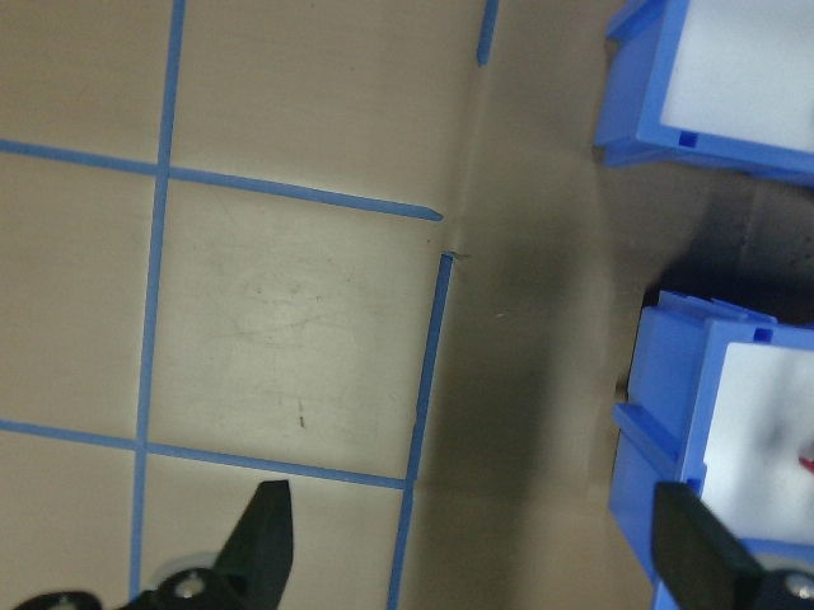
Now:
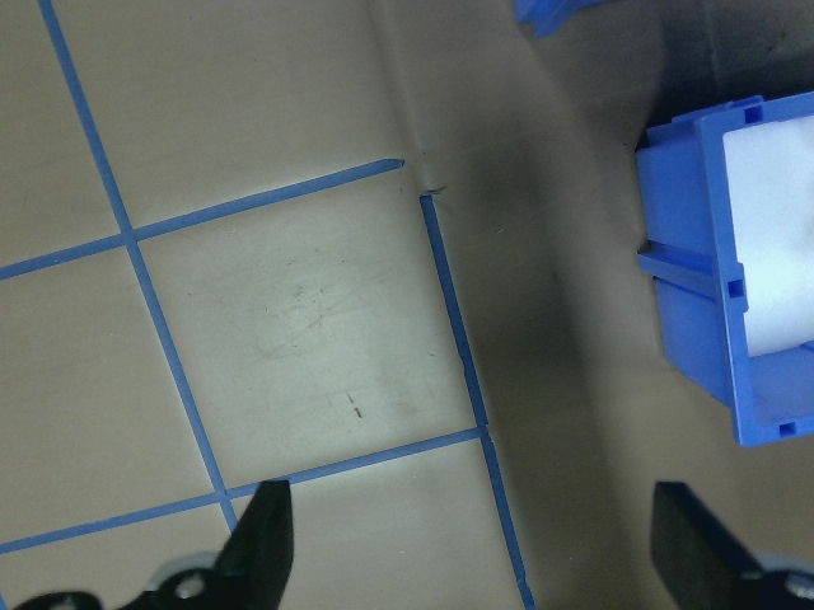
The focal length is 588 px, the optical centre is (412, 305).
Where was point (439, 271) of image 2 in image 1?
[431, 326]
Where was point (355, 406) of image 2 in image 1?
[302, 414]
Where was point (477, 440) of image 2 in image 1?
[400, 491]
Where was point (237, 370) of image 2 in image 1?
[207, 336]
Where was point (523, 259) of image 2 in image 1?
[509, 349]
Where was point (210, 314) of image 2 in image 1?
[205, 274]
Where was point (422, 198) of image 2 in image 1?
[444, 257]
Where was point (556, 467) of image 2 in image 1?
[457, 545]
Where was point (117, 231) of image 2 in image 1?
[154, 161]
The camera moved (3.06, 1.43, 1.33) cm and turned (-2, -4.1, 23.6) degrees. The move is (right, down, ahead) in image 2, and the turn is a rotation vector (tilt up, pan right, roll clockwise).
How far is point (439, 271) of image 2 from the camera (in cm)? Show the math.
Same point in image 1: (431, 326)
Lens distortion: small
With the camera's turn undone = (431, 326) rotated by (2, 4.1, -23.6) degrees = (475, 288)
Disparity in x = 475 - 439 = 36 px
Pixels from centre = 475 - 412 = 63 px
Depth = (focal length · move right - pixels from centre · move ahead) / disparity = (588 · 3.06 - 63 · 1.33) / 36 = (1799.28 - 83.79) / 36 = 1715.49 / 36 = 47.7 cm
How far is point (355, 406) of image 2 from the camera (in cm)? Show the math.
Same point in image 1: (302, 414)
Lens distortion: small
With the camera's turn undone = (302, 414) rotated by (2, 4.1, -23.6) degrees = (392, 419)
Disparity in x = 392 - 355 = 37 px
Pixels from centre = 392 - 412 = -20 px
Depth = (focal length · move right - pixels from centre · move ahead) / disparity = (588 · 3.06 - (-20) · 1.33) / 37 = (1799.28 - (-26.6)) / 37 = 1825.88 / 37 = 49.3 cm
